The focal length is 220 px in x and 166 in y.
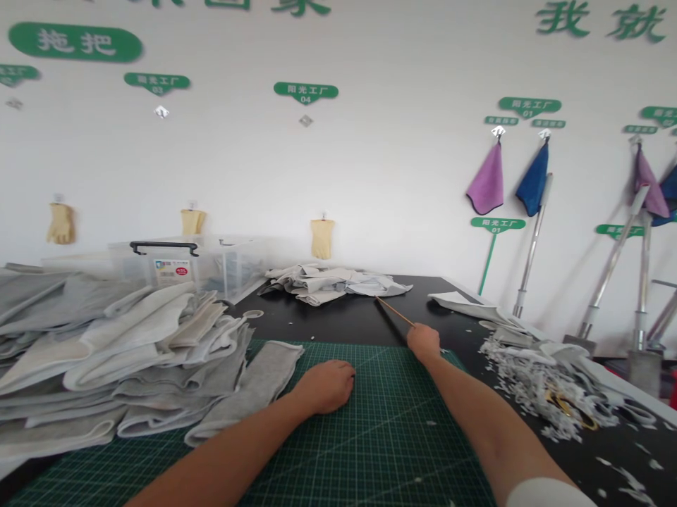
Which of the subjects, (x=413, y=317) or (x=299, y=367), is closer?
(x=299, y=367)

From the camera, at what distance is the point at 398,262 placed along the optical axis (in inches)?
51.36

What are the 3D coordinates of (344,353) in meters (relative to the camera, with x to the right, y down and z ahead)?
(0.016, 0.320, 0.523)

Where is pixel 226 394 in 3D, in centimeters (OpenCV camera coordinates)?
(-18.9, 31.8, 37.9)

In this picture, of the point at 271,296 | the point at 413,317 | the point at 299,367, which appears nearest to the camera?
the point at 299,367

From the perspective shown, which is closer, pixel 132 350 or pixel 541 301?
pixel 132 350

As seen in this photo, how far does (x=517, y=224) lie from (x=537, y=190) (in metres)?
0.26

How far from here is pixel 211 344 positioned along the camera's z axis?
0.42 metres

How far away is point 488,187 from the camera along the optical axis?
1.14 metres

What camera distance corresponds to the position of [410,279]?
122.3 centimetres

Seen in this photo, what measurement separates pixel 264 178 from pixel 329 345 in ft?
3.77

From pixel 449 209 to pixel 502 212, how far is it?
306 millimetres

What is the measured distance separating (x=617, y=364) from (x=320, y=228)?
8.875 feet

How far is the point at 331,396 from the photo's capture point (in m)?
0.35

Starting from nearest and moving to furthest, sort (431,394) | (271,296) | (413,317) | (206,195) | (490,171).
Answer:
(431,394), (413,317), (271,296), (490,171), (206,195)

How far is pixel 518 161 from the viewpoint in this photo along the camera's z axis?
110.1cm

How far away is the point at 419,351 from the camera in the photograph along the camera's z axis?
45.3 cm

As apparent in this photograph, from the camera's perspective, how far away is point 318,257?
1.35m

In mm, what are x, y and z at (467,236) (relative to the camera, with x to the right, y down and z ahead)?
(788, -135, 1275)

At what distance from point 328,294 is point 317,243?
553 millimetres

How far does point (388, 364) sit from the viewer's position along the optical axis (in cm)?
48.2

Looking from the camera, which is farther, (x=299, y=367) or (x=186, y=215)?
(x=186, y=215)

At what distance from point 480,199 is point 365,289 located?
94.4 centimetres
